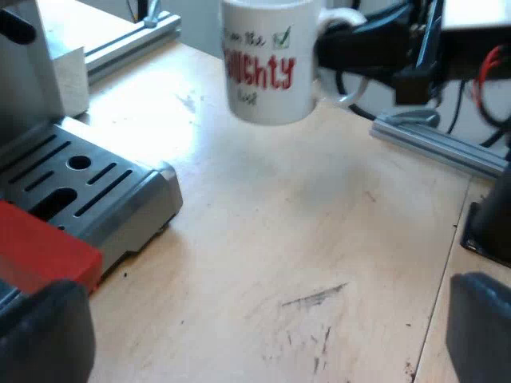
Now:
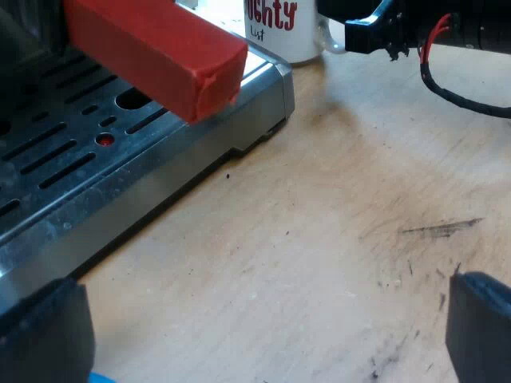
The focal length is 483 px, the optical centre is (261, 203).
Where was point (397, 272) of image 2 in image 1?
[278, 344]
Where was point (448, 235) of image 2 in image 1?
[319, 303]
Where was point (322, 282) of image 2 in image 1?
[214, 365]
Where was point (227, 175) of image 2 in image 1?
[125, 274]
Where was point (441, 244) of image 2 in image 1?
[314, 312]
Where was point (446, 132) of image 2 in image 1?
[316, 207]
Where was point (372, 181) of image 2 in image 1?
[255, 262]
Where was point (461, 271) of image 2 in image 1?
[330, 335]
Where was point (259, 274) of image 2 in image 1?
[158, 366]
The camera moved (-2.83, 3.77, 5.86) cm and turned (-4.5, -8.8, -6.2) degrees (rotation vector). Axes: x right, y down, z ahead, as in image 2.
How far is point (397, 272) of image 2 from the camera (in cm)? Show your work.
In image 1: (278, 344)
Lens distortion: small
Corrected for the turn = (278, 344) rotated by (4.5, 8.8, 6.2) degrees = (339, 310)
Parallax in x = 339 − 397 = -58 px
Pixels from centre = 339 − 261 = 78 px
Depth = (focal length × move right − pixels from centre × move ahead) ÷ parallax = (483 × (-2.83) − 78 × 5.86) ÷ (-58) = (-1366.89 − 457.08) ÷ (-58) = -1823.97 ÷ (-58) = 31.4 cm
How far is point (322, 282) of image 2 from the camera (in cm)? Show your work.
In image 1: (214, 365)
Lens distortion: small
Corrected for the turn = (214, 365) rotated by (4.5, 8.8, 6.2) degrees = (274, 321)
Parallax in x = 274 − 322 = -48 px
Pixels from centre = 274 − 261 = 13 px
Depth = (focal length × move right − pixels from centre × move ahead) ÷ parallax = (483 × (-2.83) − 13 × 5.86) ÷ (-48) = (-1366.89 − 76.18) ÷ (-48) = -1443.07 ÷ (-48) = 30.1 cm
